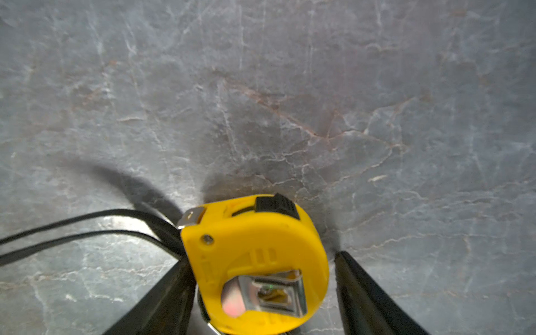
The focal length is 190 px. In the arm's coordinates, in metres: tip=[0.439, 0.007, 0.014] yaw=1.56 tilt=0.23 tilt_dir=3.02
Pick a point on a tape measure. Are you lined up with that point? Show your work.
Tape measure: at (255, 251)
Where the gripper would land: (265, 270)
Offset right in the picture ≈ -0.004 m
Offset up in the picture ≈ 0.025 m
Picture right, in the arm's axes = (cos(yaw), sin(yaw)) = (cos(1.56), sin(1.56)) = (0.011, 1.000)
Picture up, in the arm's axes = (-sin(yaw), cos(yaw)) = (-1.000, 0.011)
Move = offset right × picture right + offset up × picture up = -0.004 × (0.011, 1.000) + 0.025 × (-1.000, 0.011) = (-0.025, -0.004) m
Goal = tip + move = (0.439, 0.007) + (-0.025, -0.004) = (0.414, 0.003) m
Distance to move = √((-0.025)² + (-0.004)²) = 0.025 m
Lined up (within 0.02 m)? 0.025 ≥ 0.02, so no
